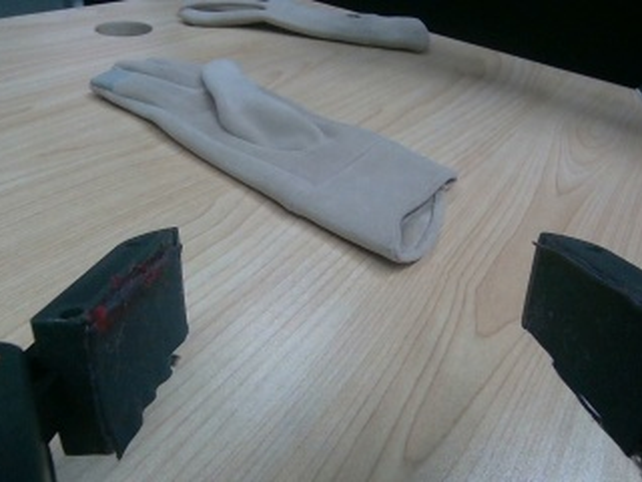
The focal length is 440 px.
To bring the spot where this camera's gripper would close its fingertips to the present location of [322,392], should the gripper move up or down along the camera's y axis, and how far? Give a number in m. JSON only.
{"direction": "down", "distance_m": 0.041}

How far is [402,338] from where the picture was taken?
0.156 m

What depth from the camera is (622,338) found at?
72 mm

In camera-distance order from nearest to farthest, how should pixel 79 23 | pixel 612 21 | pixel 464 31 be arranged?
pixel 79 23 < pixel 612 21 < pixel 464 31

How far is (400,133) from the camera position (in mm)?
282

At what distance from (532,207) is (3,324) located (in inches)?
9.46

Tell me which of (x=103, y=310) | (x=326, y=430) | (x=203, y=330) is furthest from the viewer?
(x=203, y=330)

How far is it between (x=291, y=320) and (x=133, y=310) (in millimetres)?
86

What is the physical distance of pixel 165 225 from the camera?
0.190 metres

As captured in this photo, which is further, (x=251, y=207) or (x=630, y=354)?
(x=251, y=207)

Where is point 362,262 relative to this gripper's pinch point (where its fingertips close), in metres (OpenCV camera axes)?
(0.009, 0.002, 0.072)

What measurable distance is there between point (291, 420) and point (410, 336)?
5.3cm

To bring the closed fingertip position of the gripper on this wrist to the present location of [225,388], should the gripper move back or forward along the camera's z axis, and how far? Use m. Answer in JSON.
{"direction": "forward", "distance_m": 0.021}

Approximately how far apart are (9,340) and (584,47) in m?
0.525

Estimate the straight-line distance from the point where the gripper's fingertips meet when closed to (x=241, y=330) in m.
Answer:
0.059

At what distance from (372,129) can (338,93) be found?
0.057 m

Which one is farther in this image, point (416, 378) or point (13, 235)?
point (13, 235)

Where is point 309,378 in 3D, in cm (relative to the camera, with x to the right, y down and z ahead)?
(-0.4, 4.4, 13.9)

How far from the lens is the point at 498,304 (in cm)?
17.4

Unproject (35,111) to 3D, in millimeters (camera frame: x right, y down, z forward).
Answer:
(-174, -79, 259)

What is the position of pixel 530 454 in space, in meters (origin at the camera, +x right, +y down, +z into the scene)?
(0.061, 0.063, 0.127)

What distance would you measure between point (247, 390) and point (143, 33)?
374 millimetres

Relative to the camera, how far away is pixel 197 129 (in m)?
0.253

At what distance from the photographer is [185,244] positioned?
182mm

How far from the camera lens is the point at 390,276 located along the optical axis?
0.591ft

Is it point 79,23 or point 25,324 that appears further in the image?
point 79,23

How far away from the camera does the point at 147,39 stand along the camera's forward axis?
1.241 feet
